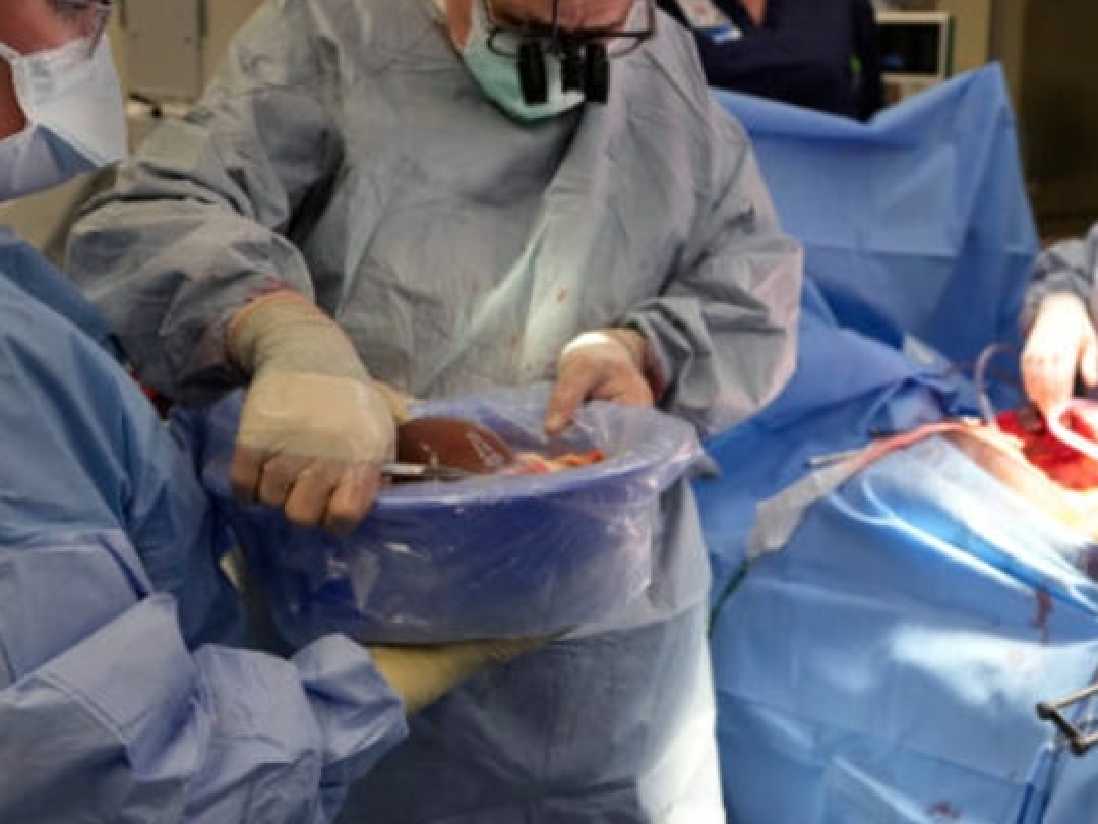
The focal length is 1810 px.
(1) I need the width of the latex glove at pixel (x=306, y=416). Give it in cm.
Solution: around 10.1 cm
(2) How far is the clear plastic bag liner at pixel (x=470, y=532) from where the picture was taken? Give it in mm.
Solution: around 1230 mm
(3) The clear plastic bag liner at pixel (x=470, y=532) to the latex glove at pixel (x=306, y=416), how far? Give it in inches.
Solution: around 5.3 in
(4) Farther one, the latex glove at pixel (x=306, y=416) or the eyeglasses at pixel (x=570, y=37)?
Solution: the eyeglasses
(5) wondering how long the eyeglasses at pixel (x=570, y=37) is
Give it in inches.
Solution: around 5.5 in
